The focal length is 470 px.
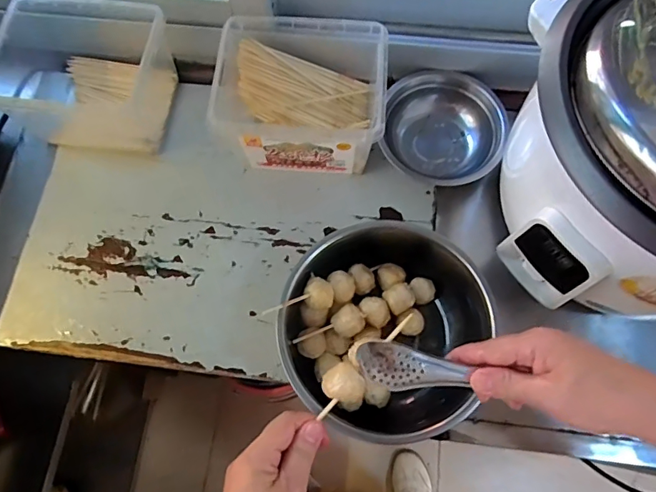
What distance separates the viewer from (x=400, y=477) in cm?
119.2

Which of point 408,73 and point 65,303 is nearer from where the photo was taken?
point 65,303

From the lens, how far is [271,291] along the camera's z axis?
58.5cm

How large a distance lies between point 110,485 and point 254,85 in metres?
1.12

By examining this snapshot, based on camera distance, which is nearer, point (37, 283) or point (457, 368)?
point (457, 368)

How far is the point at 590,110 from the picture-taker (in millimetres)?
363

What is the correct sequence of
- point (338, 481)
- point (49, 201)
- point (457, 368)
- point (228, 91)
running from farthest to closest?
point (338, 481), point (49, 201), point (228, 91), point (457, 368)

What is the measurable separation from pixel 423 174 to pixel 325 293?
22.6cm

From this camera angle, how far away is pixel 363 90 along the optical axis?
64.2 centimetres

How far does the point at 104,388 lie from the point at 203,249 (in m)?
0.83

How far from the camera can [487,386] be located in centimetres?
36.5

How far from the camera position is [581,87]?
0.38 metres

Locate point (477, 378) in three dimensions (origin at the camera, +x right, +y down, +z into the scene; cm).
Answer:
(11.7, 10.3, 36.8)

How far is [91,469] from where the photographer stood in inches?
46.57

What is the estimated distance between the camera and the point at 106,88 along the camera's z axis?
0.68 meters

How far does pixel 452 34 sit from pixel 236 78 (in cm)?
28.4

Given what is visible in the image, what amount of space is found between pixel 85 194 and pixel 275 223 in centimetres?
26.3

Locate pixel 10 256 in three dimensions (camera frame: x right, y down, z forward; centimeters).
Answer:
(-41.0, 1.4, 60.4)

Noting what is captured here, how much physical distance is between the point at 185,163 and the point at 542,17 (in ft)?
1.49

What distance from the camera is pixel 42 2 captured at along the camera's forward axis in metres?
0.59

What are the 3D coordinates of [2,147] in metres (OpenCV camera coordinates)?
(-0.456, -0.139, 0.658)

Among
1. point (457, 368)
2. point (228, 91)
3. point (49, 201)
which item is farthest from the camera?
point (49, 201)
